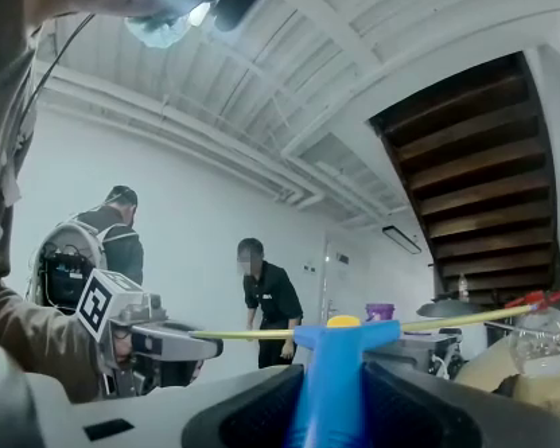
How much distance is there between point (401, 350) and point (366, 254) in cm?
282.8

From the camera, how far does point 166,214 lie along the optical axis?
188.6cm

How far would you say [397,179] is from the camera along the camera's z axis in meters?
1.894

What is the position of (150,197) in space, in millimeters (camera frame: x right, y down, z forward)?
(-1203, -276, 1855)

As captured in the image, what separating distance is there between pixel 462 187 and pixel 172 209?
264.3cm

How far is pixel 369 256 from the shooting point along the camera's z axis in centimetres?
321.9

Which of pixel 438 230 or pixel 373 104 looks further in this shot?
pixel 438 230

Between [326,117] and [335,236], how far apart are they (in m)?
1.844

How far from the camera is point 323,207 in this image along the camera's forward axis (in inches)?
116.96

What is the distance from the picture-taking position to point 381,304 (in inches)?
35.65

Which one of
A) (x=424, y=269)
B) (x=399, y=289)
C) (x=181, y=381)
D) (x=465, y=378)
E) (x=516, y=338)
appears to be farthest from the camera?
(x=424, y=269)

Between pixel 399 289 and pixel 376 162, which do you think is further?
pixel 399 289

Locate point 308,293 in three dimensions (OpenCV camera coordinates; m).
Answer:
(0.339, 0.867, 2.418)

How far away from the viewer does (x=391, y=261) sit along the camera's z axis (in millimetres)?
3533

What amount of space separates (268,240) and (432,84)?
212.2cm

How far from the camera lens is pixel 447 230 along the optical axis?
1538 mm

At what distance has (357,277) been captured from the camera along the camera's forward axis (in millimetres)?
2924

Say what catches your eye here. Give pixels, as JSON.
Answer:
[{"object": "blue handle", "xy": [329, 435]}]
